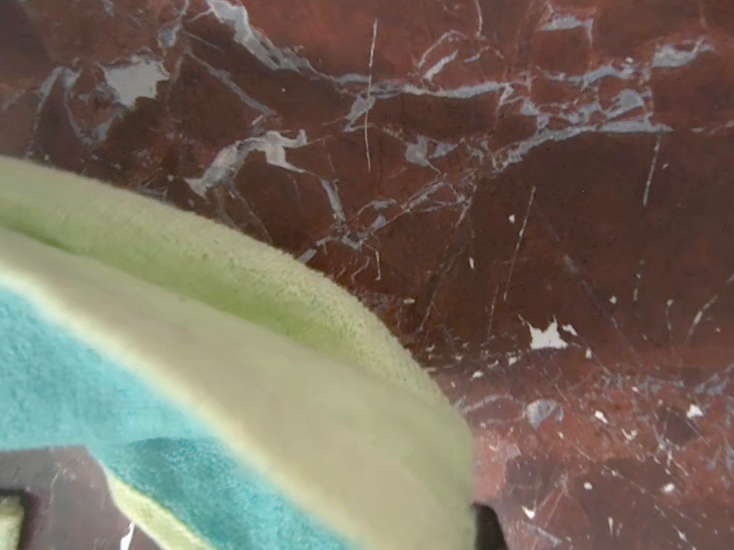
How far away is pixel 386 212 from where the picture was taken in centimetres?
16.5

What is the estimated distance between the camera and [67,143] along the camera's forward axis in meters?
0.19

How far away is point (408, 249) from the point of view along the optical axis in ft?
0.54

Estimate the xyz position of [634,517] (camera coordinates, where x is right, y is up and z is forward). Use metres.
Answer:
(0.088, -0.074, 0.157)

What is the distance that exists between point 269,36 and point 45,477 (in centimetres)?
16.3

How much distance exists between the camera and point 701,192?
14.1cm

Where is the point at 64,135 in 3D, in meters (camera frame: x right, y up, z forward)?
(-0.099, 0.045, 0.187)

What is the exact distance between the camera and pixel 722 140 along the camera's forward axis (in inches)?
5.44

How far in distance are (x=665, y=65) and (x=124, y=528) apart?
232mm

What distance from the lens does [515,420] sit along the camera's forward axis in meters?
0.16

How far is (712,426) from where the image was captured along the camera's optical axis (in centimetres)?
14.8

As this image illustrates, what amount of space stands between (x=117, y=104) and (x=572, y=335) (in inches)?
6.56

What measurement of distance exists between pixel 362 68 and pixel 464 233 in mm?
60

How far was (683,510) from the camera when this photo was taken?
15.3 centimetres

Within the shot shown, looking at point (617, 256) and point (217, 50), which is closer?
point (617, 256)

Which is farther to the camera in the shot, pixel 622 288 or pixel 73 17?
pixel 73 17

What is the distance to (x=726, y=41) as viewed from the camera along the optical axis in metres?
0.14

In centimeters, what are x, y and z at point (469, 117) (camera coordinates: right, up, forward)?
(3.3, 4.7, 15.6)

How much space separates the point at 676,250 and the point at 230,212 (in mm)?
145

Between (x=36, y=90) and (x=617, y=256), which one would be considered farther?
(x=36, y=90)

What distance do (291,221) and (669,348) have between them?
0.13 meters
